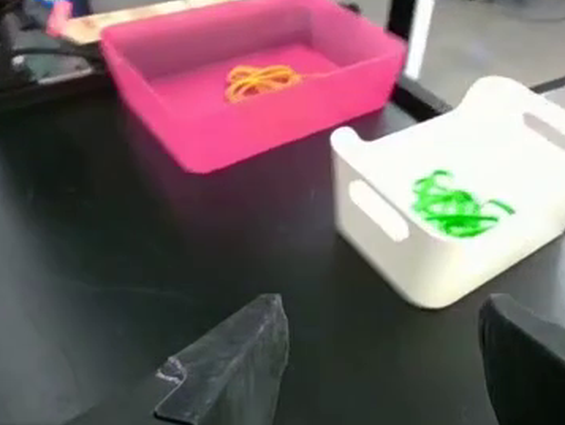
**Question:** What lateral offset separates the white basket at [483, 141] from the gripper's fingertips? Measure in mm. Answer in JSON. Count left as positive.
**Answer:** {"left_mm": -118}

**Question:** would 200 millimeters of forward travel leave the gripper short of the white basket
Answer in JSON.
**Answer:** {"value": true}

